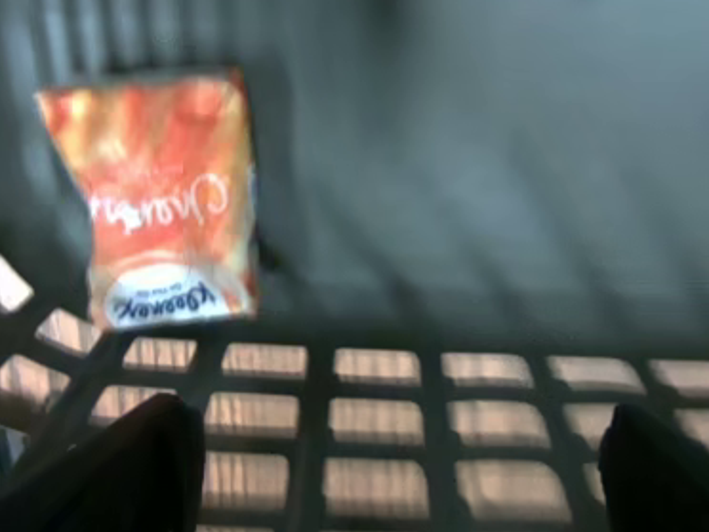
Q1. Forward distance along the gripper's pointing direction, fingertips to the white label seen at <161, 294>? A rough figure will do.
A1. About 9 centimeters.

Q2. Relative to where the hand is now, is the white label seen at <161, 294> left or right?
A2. Left.

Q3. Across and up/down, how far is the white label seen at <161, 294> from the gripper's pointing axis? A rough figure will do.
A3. 7 centimeters to the left and 4 centimeters down.

